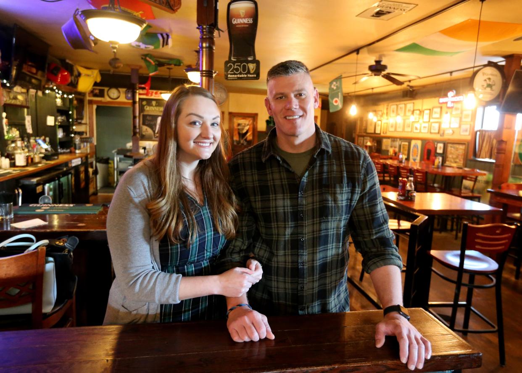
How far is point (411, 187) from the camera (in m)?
3.812
